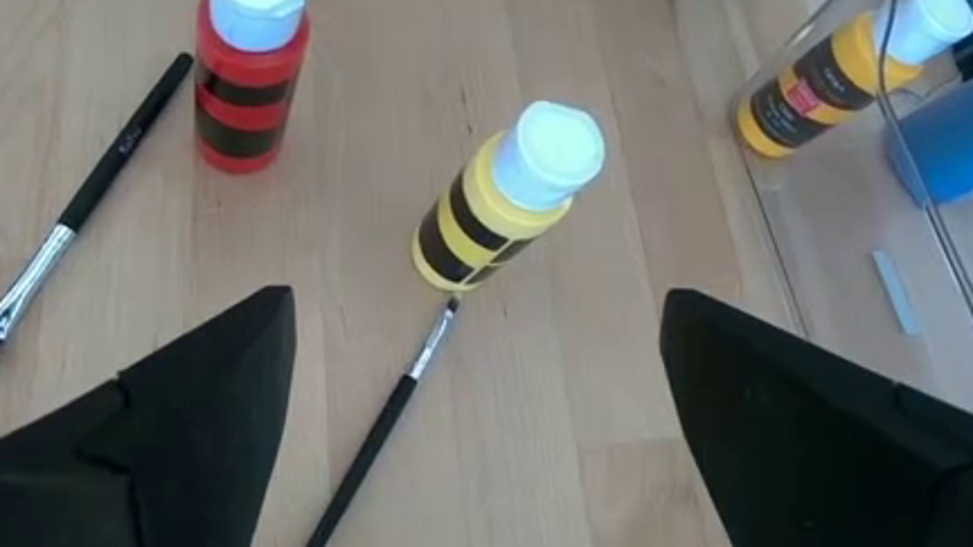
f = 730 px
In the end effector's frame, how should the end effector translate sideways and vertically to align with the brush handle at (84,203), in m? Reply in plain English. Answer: To line the gripper up with the brush handle at (84,203) in its own frame, it should move 0.127 m left and 0.036 m down.
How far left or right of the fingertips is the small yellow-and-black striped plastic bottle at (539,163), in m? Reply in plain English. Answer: Compared with the fingertips, the small yellow-and-black striped plastic bottle at (539,163) sits off to the side by 0.023 m right.
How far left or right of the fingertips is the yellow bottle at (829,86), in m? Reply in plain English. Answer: Compared with the fingertips, the yellow bottle at (829,86) sits off to the side by 0.163 m right.
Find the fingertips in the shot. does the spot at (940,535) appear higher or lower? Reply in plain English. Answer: The spot at (940,535) is lower in the shot.
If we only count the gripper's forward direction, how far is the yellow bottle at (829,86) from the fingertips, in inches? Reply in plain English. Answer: The yellow bottle at (829,86) lies ahead of the gripper tips, along the gripper axis, by 8.2 in.
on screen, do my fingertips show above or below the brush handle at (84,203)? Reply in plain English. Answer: The fingertips appear below the brush handle at (84,203) in the frame.
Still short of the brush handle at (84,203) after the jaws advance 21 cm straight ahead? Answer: no
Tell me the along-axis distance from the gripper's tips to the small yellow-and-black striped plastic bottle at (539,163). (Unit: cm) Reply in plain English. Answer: Along the tool axis, the small yellow-and-black striped plastic bottle at (539,163) sits beyond the tool tip by 9.7 cm.
